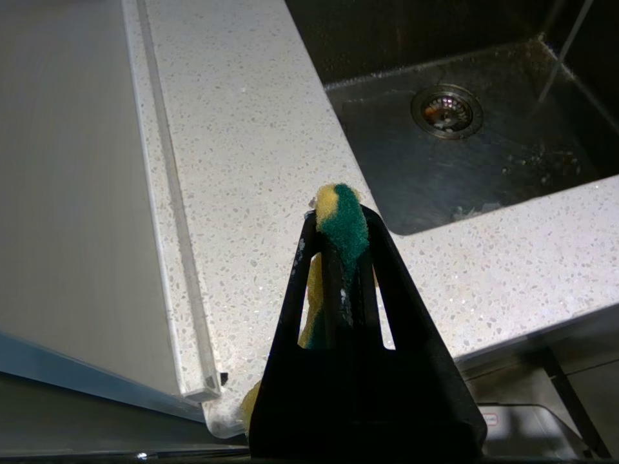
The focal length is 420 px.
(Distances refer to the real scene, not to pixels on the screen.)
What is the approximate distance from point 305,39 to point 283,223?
39.8 cm

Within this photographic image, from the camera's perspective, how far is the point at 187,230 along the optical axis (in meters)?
0.348

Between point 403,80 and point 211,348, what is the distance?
0.606 m

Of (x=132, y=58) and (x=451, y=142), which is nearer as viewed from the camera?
(x=132, y=58)

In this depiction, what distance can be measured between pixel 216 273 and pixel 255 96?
192 mm

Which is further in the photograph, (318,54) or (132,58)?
(318,54)

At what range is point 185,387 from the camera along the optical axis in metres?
0.248

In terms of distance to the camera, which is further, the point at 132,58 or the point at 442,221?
the point at 442,221

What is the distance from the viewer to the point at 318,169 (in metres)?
0.381

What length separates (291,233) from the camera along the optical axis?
1.146 feet

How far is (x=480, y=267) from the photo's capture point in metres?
0.333

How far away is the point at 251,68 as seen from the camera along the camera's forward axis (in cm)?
44.0

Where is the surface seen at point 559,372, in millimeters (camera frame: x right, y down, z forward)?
(613, 346, 1024)

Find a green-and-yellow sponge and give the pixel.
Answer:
[344,227]

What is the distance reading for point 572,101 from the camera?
705 millimetres

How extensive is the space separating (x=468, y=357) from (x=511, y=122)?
527 mm

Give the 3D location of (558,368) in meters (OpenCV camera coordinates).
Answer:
(0.614, 0.337, 1.030)

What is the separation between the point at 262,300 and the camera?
1.051 ft
